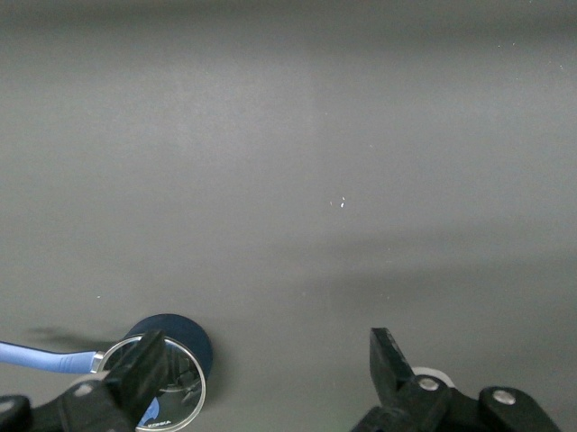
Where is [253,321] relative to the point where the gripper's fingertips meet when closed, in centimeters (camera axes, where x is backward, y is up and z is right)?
(-44.9, -11.7, -5.6)

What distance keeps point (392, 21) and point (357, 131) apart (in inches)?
6.72

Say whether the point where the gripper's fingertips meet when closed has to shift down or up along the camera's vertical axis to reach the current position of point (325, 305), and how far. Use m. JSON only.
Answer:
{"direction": "down", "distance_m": 0.087}

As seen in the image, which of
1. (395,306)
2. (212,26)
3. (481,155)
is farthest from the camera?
(395,306)

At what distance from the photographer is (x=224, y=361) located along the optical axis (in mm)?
627

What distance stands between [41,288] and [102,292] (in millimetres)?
104

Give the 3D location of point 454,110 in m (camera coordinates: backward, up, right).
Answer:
(-0.549, 0.174, 0.258)

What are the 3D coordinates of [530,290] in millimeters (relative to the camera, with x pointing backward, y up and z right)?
(-606, -123, 419)

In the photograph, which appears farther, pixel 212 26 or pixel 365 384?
pixel 365 384

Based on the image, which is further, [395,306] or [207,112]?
[395,306]

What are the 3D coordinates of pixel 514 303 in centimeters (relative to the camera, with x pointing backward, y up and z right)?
(-61.1, -14.8, 39.3)

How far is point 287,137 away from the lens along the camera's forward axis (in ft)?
1.822

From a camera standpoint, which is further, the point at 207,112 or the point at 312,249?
the point at 312,249

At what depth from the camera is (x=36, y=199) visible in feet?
1.871

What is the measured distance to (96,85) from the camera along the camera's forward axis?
53.8 cm

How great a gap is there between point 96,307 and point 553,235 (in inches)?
31.28

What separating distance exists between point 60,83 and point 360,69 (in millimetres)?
464

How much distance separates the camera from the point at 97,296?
1.975 ft

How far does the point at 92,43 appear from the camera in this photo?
0.527 meters

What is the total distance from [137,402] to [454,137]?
22.52 inches

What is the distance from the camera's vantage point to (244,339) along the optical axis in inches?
24.38

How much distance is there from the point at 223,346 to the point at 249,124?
1.267ft

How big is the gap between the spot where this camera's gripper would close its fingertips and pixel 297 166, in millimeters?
427

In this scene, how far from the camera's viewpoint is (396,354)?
0.125m

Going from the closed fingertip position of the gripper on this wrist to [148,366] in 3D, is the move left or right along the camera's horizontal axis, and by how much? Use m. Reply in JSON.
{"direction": "left", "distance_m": 0.044}

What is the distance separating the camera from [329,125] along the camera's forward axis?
0.552 m

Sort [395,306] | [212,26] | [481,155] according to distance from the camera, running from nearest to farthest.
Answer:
[212,26], [481,155], [395,306]
